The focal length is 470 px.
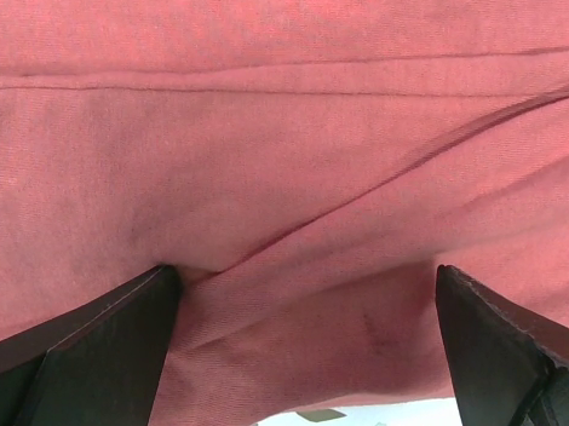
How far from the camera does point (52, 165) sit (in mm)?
143

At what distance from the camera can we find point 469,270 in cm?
15.8

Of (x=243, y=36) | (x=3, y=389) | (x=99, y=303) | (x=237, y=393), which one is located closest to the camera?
(x=3, y=389)

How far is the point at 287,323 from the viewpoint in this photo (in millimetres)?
158

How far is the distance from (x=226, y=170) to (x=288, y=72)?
0.035 m

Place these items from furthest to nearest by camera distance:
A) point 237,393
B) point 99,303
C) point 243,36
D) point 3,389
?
1. point 237,393
2. point 243,36
3. point 99,303
4. point 3,389

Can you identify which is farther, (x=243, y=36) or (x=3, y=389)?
(x=243, y=36)

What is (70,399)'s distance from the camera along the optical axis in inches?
3.57

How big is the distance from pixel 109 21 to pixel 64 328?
3.24 inches

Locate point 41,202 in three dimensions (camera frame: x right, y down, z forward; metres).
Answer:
(-0.071, -0.003, 0.146)

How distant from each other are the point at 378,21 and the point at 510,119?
0.173ft

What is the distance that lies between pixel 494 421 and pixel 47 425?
0.084 meters

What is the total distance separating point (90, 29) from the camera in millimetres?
132

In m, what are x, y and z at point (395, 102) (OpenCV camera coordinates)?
(0.034, -0.034, 0.141)

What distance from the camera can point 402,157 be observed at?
0.146 meters

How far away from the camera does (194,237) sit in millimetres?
152

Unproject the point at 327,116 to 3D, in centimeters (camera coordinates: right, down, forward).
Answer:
(1.3, -2.9, 14.2)

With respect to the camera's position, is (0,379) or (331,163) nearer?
(0,379)

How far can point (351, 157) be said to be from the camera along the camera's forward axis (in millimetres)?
146

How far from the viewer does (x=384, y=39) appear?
0.135 meters

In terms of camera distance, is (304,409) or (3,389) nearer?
(3,389)

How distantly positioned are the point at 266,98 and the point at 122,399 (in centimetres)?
8.7

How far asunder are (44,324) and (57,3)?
0.085 meters
